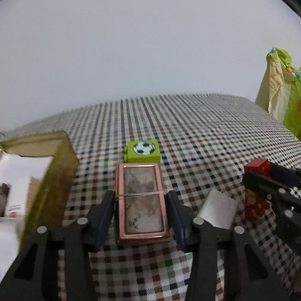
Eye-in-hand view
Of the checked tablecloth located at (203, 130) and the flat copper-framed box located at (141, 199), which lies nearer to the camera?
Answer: flat copper-framed box
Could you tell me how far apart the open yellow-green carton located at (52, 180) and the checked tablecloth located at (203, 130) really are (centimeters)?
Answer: 25
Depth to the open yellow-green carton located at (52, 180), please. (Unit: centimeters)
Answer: 11
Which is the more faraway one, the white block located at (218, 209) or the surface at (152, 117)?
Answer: surface at (152, 117)
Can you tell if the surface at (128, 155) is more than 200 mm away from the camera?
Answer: No.
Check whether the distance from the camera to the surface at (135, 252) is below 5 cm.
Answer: No.
